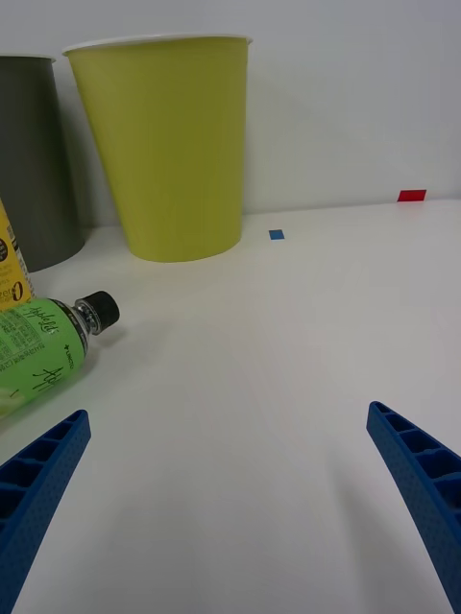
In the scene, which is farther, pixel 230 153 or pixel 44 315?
pixel 230 153

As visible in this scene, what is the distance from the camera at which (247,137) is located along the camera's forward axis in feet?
1.81

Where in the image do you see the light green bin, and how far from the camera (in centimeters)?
(166, 144), 38.9 centimeters

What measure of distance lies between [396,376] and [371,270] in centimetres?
17.7

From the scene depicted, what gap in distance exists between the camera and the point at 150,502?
0.648ft

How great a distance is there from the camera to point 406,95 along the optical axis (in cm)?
53.2

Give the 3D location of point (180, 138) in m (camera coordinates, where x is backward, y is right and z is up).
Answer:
(-0.388, -0.051, 0.176)

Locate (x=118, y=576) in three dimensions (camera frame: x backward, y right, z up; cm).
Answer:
(-16.8, -5.0, -12.1)

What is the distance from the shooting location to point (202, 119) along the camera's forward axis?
386mm

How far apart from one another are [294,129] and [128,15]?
25.9cm

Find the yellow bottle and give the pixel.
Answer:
(11, 260)

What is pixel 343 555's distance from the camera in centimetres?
16.9

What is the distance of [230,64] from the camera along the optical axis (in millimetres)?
374

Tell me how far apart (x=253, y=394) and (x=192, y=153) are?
27.1 cm

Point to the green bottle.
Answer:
(42, 349)

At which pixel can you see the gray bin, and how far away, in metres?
(31, 158), 0.419 metres

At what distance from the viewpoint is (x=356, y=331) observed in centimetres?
31.6

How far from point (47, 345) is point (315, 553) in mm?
198

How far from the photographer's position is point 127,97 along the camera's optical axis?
36.3 cm

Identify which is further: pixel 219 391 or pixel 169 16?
pixel 169 16
